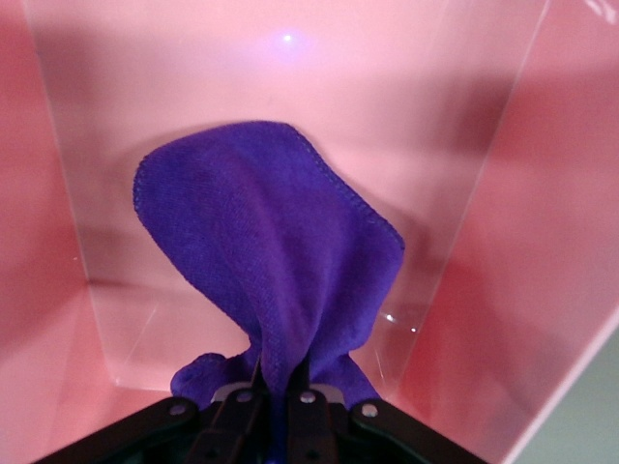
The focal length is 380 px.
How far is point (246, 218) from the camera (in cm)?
13.4
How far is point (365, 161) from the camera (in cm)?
18.7
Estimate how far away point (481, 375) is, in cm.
17.9
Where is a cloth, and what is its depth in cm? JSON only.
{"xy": [242, 203], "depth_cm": 13.7}
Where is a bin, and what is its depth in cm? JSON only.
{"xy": [467, 115], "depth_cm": 17.7}
